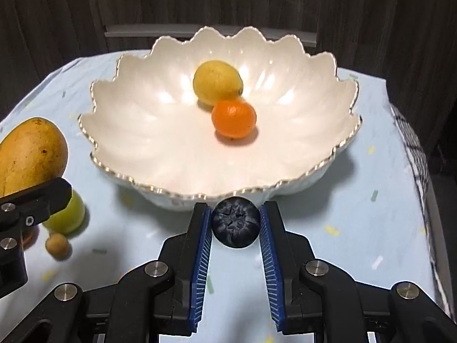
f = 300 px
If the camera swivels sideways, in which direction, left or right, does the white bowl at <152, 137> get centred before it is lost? left
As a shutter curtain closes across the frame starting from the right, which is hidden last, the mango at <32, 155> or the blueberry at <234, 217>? the mango
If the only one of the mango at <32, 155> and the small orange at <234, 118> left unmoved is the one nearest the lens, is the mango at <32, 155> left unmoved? yes
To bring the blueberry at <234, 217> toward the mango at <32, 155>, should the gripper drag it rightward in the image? no
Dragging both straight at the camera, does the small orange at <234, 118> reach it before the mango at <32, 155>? no
